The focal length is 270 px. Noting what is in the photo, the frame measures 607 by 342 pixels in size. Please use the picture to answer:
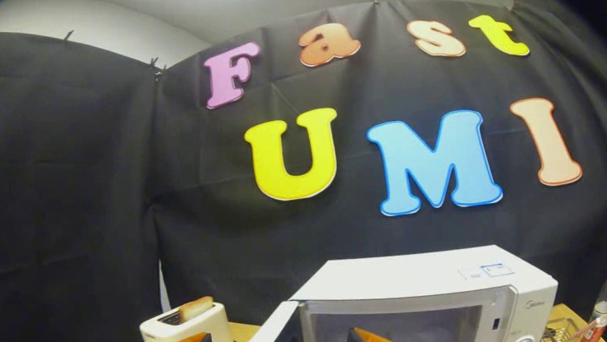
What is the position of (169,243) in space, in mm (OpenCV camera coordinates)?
(-496, 289, 870)

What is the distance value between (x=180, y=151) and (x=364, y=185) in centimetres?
68.6

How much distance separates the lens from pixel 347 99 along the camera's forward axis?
0.836 meters

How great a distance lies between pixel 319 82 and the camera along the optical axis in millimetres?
890

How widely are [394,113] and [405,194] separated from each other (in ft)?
0.911

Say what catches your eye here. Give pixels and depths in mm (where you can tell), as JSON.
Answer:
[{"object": "white toaster", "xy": [186, 325], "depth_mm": 411}, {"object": "white microwave", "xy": [490, 296], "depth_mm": 251}, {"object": "clear bottle", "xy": [600, 310]}]

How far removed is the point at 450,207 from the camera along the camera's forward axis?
0.645 metres

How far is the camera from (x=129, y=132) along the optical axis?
0.899 m

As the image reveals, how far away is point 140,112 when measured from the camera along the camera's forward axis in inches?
38.07

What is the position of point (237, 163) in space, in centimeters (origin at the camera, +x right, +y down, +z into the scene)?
(-22.1, -3.6, 90.1)

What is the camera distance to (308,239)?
0.762m

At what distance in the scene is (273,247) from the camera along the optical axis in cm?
78.2

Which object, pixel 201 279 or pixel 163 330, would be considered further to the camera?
pixel 201 279

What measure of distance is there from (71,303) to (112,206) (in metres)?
0.415

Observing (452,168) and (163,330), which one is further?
(452,168)

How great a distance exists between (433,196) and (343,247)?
0.302 meters

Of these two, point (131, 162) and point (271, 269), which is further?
point (131, 162)

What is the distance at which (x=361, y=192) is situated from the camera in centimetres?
75.2
